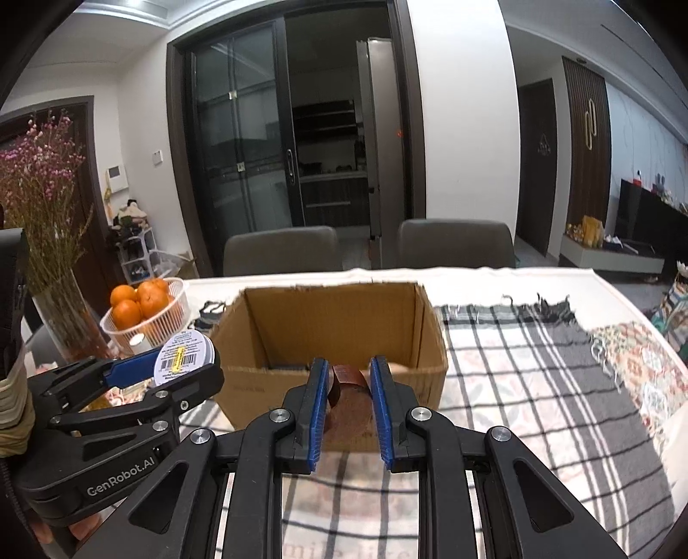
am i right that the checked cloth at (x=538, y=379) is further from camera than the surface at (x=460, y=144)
no
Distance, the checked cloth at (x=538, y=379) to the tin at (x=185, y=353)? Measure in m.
0.453 meters
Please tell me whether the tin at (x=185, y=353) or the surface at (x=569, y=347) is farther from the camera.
the surface at (x=569, y=347)
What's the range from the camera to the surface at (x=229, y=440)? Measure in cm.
6.6 centimeters
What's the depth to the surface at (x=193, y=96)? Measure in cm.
115.1 centimeters
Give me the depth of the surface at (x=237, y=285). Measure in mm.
706 millimeters
